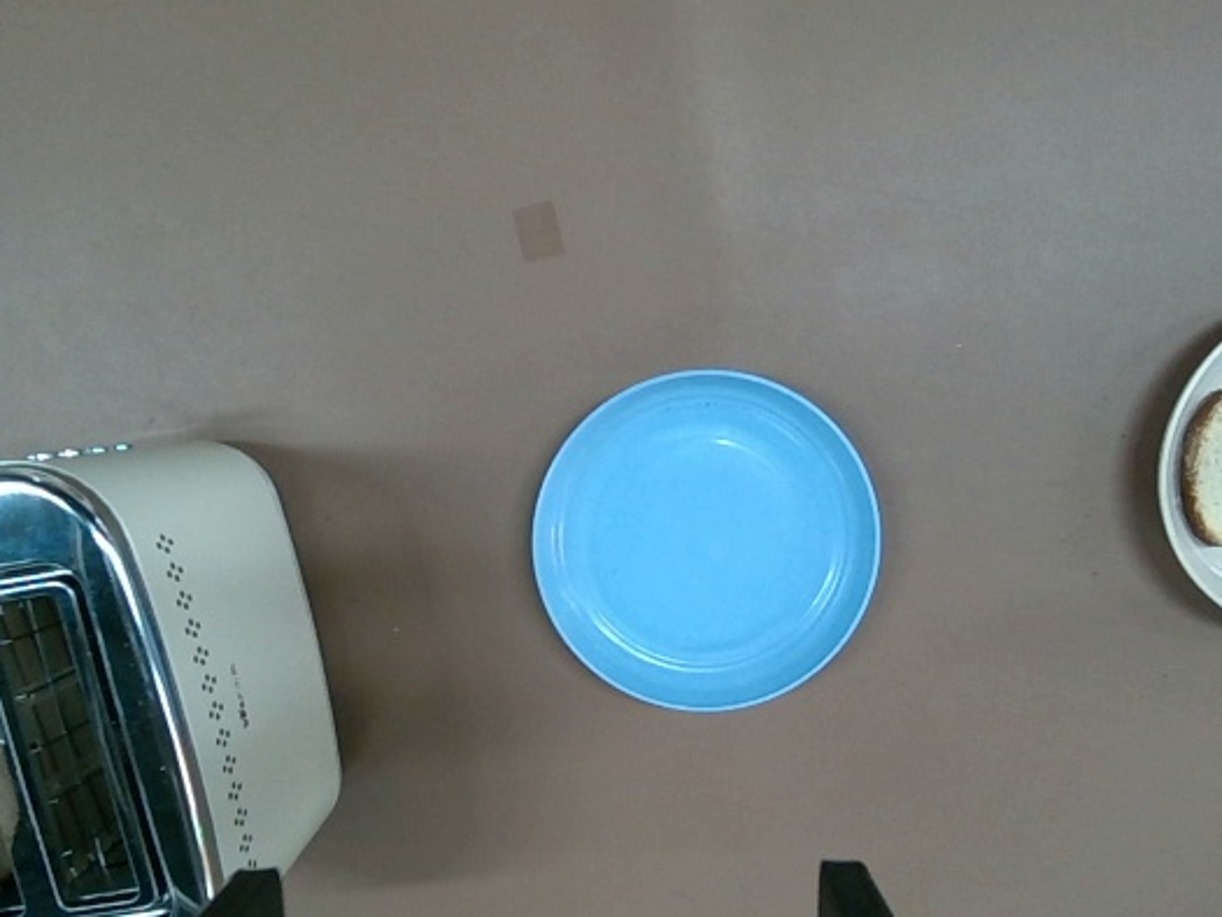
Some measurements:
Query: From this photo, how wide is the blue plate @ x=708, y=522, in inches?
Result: roughly 7.8 inches
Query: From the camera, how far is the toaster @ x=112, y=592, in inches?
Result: Around 14.4 inches.
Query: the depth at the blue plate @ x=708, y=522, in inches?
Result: Somewhere near 20.9 inches.
